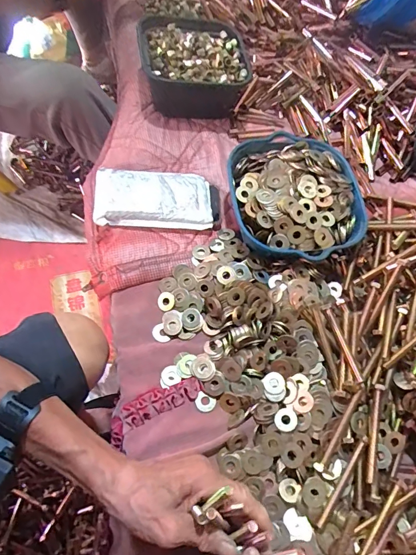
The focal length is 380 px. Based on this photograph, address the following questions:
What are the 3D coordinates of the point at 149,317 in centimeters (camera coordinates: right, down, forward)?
(-7.6, 5.2, 49.4)

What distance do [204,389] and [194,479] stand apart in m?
0.12

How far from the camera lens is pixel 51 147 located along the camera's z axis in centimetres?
109.0

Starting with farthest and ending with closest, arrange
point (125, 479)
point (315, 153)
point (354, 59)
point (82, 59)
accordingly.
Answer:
1. point (82, 59)
2. point (354, 59)
3. point (315, 153)
4. point (125, 479)

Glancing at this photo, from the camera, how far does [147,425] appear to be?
43.8cm

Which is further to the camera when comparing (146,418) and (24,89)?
(24,89)

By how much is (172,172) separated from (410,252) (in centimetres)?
35.4

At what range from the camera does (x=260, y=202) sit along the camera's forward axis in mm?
494

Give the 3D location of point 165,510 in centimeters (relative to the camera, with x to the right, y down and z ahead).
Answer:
(-3.8, 20.5, 33.3)

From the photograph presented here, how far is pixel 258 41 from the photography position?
0.72 meters

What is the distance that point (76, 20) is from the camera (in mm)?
938

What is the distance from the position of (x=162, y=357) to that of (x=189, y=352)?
0.110 ft

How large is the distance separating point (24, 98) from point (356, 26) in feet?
2.08

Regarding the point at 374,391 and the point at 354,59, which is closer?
the point at 374,391

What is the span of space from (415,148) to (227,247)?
15.08 inches

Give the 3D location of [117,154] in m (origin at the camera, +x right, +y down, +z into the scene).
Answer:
(-0.144, -0.196, 0.602)

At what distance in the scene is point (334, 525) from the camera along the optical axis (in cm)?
39.4

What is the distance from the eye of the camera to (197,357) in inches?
18.53

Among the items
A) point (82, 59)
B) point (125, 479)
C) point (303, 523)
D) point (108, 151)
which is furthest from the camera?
point (82, 59)

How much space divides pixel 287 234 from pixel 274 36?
0.44 metres

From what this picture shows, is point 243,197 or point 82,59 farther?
point 82,59

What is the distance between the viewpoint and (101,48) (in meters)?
1.10

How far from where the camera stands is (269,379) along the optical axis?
17.77 inches
